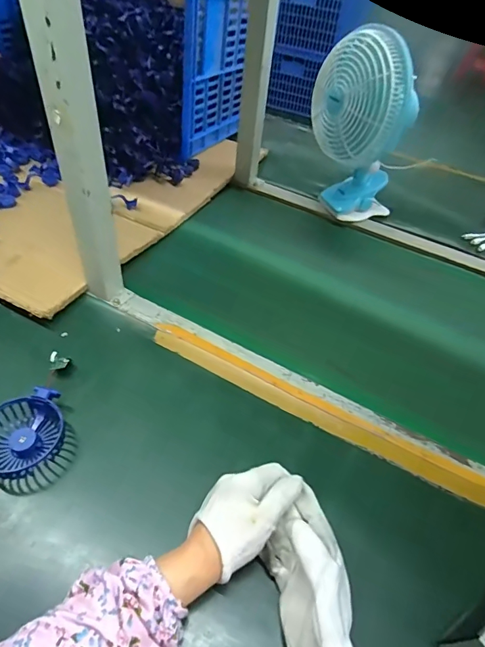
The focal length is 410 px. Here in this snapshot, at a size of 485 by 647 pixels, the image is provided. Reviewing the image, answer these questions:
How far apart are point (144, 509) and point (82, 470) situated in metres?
0.089

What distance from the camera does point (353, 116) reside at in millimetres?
656

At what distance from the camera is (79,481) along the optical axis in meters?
0.464

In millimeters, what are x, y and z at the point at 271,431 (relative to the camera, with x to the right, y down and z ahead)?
(35, 132, 505)

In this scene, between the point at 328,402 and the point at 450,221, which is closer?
the point at 328,402

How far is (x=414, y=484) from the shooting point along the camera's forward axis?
1.526 feet

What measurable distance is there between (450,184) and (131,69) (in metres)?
0.734

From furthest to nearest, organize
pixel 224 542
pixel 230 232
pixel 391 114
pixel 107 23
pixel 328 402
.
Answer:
1. pixel 107 23
2. pixel 230 232
3. pixel 391 114
4. pixel 328 402
5. pixel 224 542

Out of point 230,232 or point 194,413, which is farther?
point 230,232

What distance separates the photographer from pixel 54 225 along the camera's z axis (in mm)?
674

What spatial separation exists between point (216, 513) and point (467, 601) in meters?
0.252

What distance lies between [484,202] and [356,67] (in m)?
0.423

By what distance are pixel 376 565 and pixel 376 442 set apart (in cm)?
12.8

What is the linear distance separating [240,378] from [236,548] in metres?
0.230

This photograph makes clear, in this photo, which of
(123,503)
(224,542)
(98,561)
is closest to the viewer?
(224,542)

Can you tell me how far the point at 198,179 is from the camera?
0.852 meters

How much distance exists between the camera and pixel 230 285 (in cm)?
81.1

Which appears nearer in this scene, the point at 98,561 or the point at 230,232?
the point at 98,561

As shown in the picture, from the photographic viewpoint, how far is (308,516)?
380mm

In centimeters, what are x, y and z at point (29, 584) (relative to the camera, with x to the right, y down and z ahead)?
(-19.4, 23.7, 37.5)

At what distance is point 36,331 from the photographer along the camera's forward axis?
58.0 centimetres

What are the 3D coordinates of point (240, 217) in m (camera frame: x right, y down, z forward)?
(-0.003, -0.208, 0.809)

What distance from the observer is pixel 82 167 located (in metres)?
0.467
